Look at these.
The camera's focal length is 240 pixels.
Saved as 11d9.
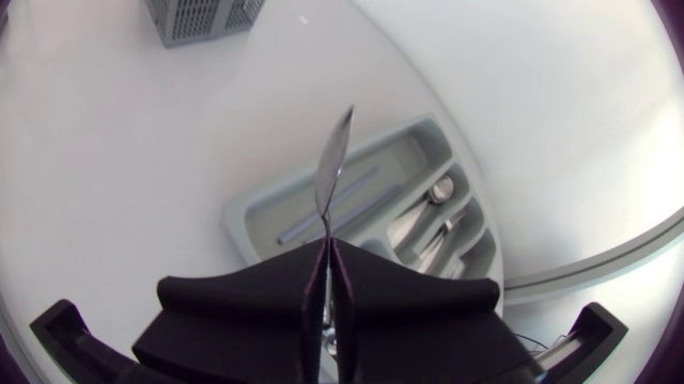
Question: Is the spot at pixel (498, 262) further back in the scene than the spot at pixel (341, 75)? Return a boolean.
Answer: True

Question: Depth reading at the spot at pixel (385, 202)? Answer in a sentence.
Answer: The estimated depth of the spot at pixel (385, 202) from the camera is 32.1 centimetres.

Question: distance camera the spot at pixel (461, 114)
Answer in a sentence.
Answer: From the lens, the spot at pixel (461, 114) is about 57.3 centimetres away.

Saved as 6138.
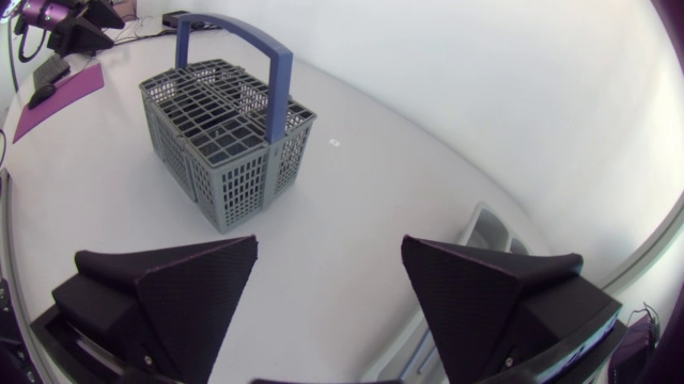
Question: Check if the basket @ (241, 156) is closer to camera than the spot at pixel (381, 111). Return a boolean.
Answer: True

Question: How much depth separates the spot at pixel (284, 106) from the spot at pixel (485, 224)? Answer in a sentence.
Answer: The spot at pixel (485, 224) sits deeper in the scene than the spot at pixel (284, 106), by 16.0 centimetres.

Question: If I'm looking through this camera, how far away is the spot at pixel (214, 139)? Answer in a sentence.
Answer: The picture puts the spot at pixel (214, 139) at a depth of 20.8 centimetres.

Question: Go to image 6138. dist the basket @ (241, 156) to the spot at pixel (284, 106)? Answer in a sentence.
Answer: The distance separating the basket @ (241, 156) and the spot at pixel (284, 106) is roughly 6.0 centimetres.

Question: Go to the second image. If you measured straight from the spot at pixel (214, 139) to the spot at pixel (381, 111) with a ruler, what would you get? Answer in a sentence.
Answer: Going straight from the spot at pixel (214, 139) to the spot at pixel (381, 111) covers 49.2 centimetres.

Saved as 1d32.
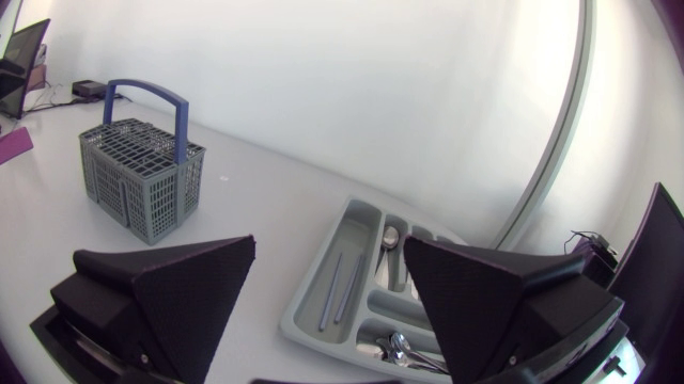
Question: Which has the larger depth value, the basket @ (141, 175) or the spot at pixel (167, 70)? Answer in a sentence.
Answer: Between the basket @ (141, 175) and the spot at pixel (167, 70), the object deeper in the scene is the spot at pixel (167, 70).

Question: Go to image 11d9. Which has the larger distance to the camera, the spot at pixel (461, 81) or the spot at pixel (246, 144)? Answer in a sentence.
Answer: Of the spot at pixel (461, 81) and the spot at pixel (246, 144), the one sitting further away is the spot at pixel (461, 81).

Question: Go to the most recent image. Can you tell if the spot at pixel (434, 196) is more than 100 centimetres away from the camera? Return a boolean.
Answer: False

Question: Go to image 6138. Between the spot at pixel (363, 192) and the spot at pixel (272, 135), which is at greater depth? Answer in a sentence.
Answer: For the spot at pixel (363, 192) versus the spot at pixel (272, 135), the deeper object is the spot at pixel (363, 192).

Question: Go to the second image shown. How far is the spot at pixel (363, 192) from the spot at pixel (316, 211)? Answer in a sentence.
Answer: The spot at pixel (363, 192) and the spot at pixel (316, 211) sit about 9.1 centimetres from each other.

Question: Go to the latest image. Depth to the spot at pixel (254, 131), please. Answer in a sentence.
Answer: The spot at pixel (254, 131) is at a depth of 77.8 centimetres.

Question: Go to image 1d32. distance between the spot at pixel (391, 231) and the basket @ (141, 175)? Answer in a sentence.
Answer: The spot at pixel (391, 231) and the basket @ (141, 175) are 48.5 centimetres apart.

